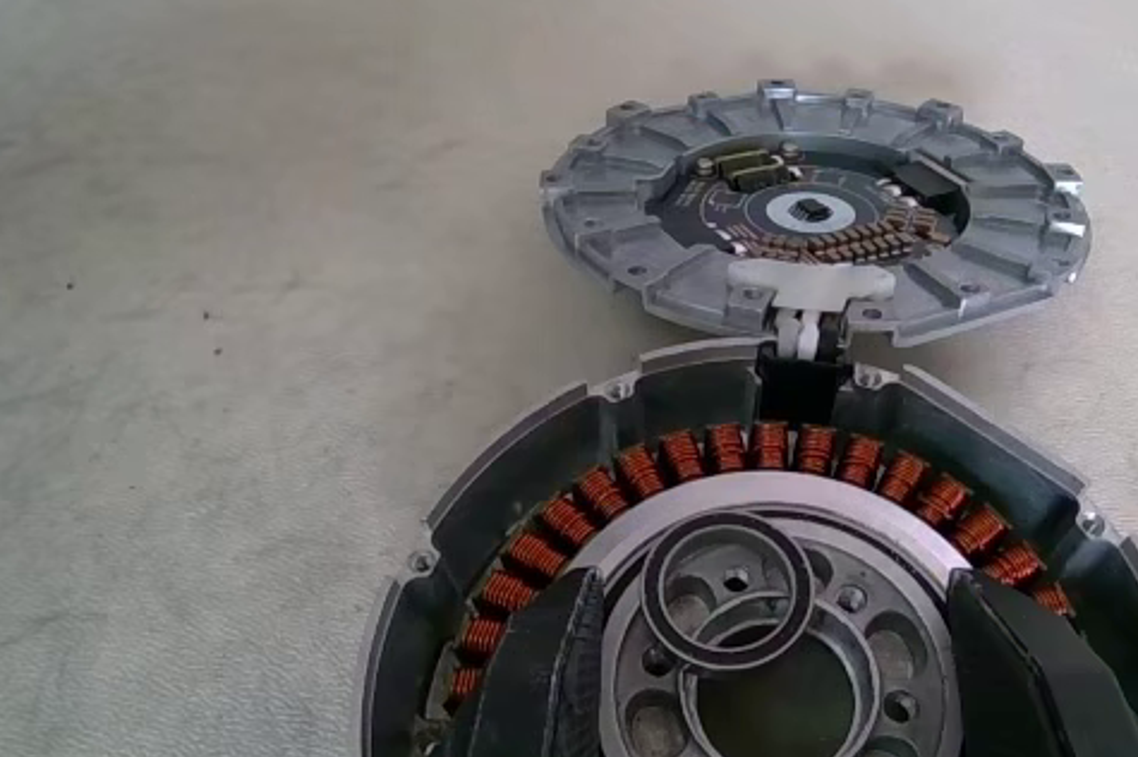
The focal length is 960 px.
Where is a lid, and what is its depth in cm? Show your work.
Pixel: (808, 216)
Opposite edges: (543, 189), (1086, 252)
Apparent size = √((1086 - 543)² + (252 - 189)²) = 547 px
True size ≈ 8.5 cm
Depth = focal length · true size / apparent size = 960 · 8.5 / 547 = 14.9 cm
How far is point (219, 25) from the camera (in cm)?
21.0
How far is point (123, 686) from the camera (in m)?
0.127
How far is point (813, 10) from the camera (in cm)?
21.8
